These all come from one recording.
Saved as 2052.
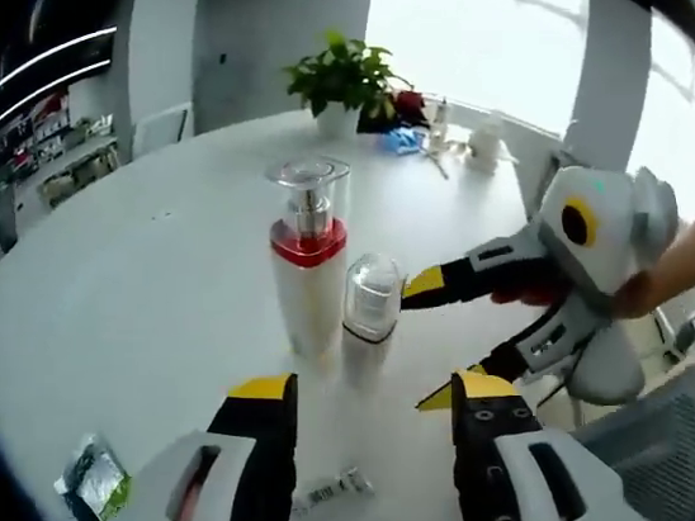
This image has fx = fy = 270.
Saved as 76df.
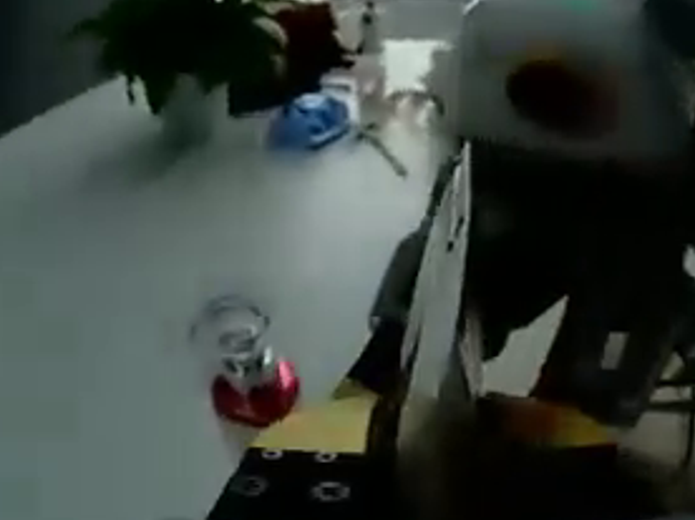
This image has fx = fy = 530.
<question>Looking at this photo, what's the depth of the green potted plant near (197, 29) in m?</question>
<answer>In this image, the depth of the green potted plant near (197, 29) is roughly 0.82 m.</answer>
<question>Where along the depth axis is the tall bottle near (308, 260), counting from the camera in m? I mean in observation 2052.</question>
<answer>Along the camera's viewing axis, the tall bottle near (308, 260) is 0.14 m out.</answer>
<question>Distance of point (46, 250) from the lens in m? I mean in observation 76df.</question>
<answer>As far as I can tell, point (46, 250) is 0.61 m from the camera.</answer>
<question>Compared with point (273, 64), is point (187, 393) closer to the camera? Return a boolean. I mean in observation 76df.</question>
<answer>True</answer>
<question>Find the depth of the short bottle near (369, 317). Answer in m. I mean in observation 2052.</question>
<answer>The camera is separated from the short bottle near (369, 317) by 0.14 m.</answer>
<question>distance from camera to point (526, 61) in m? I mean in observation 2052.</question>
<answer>The depth of point (526, 61) is 1.23 m.</answer>
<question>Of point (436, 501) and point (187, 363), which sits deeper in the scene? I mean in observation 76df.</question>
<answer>Of point (436, 501) and point (187, 363), the more remote from the camera is point (187, 363).</answer>
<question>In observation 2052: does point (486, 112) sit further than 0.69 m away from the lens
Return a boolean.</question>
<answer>True</answer>
